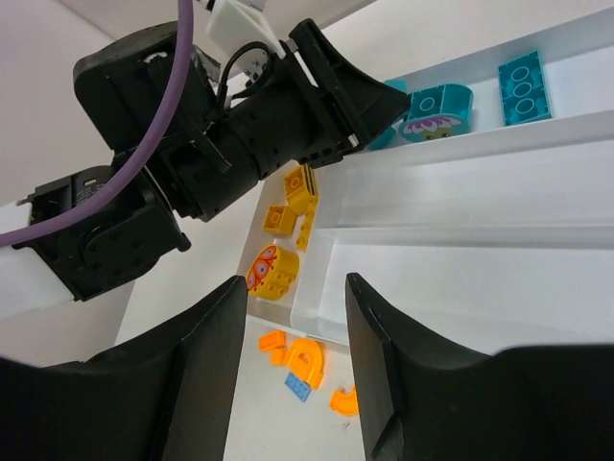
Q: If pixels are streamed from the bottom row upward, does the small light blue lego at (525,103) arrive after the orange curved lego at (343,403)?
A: Yes
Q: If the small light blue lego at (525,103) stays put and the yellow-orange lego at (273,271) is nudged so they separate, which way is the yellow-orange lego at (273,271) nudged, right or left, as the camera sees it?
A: Left
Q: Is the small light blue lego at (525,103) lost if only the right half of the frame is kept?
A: No
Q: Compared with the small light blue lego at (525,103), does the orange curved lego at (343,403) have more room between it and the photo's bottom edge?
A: No
